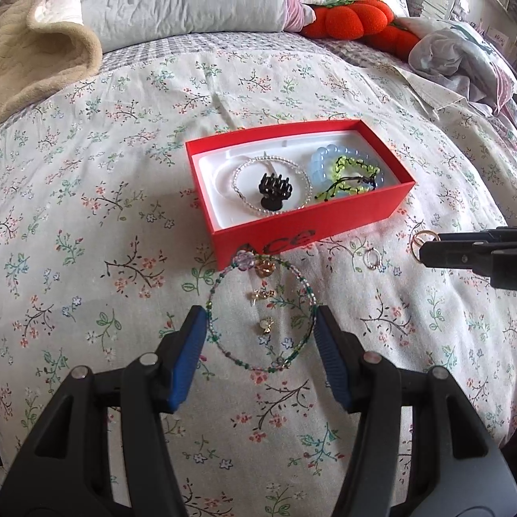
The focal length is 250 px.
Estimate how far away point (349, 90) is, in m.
0.365
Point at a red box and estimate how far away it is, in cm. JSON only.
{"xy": [309, 235], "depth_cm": 19.0}
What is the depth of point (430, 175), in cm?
27.3
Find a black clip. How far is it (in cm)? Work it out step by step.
Pixel: (275, 191)
Endpoints: (268, 210), (279, 174)
Span in the image = √((279 − 268)² + (210 − 174)²) = 38 px
Actual span ≈ 2.7 cm
Depth = focal length × actual span ÷ span in the image = 250 × 2.7 ÷ 38 = 17.8 cm
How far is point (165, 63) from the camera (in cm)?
30.7
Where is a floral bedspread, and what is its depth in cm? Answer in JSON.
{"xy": [70, 207], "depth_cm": 20.4}
